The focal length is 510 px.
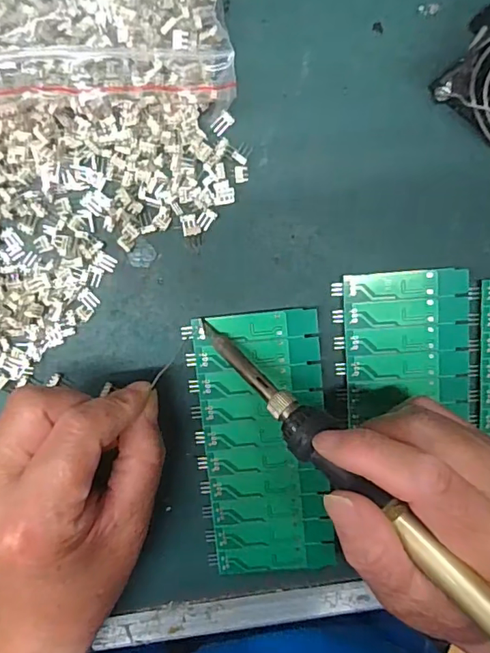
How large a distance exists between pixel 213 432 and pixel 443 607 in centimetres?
12.6

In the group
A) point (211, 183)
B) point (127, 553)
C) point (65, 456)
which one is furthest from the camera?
point (211, 183)

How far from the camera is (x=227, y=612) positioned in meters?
0.277

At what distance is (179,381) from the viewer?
0.856 feet

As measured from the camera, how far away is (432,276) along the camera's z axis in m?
0.261

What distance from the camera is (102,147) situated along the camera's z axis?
241mm

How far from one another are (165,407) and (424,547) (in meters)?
0.136

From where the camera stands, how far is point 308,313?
25.6 centimetres

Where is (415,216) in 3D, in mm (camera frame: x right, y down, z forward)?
(87, -56, 266)

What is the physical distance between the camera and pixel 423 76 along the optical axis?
26.0 cm

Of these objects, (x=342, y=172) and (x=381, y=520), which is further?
(x=342, y=172)

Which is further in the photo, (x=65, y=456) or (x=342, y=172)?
(x=342, y=172)

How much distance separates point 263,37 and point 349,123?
0.192 feet

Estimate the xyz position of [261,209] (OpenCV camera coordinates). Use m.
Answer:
(0.007, -0.058, 0.257)

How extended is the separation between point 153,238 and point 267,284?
6.2 centimetres

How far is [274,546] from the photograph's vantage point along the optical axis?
0.882 feet

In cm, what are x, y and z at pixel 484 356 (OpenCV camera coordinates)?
(12.8, 1.7, 27.6)

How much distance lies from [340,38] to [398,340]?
15.2cm

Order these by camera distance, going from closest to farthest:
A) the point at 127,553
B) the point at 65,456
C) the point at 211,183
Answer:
the point at 65,456
the point at 127,553
the point at 211,183

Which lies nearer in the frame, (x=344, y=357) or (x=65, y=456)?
(x=65, y=456)

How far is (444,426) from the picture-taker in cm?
20.4

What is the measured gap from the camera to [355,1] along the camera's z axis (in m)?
0.253

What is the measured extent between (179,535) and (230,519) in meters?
0.030
